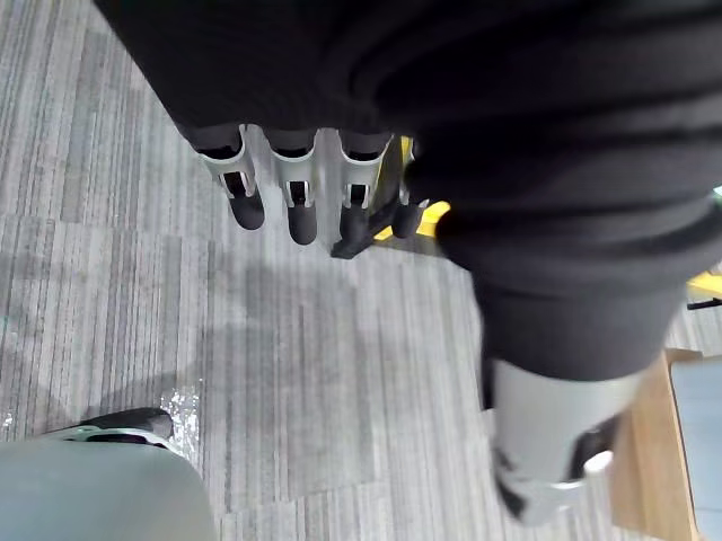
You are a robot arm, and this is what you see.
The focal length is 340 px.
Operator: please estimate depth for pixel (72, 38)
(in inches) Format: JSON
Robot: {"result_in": 23.0}
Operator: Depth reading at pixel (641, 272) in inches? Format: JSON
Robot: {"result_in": 2.9}
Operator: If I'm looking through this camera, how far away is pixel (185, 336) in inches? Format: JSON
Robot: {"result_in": 21.8}
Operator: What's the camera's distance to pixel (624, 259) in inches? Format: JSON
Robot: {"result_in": 2.9}
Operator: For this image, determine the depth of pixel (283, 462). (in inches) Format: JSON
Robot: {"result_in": 22.9}
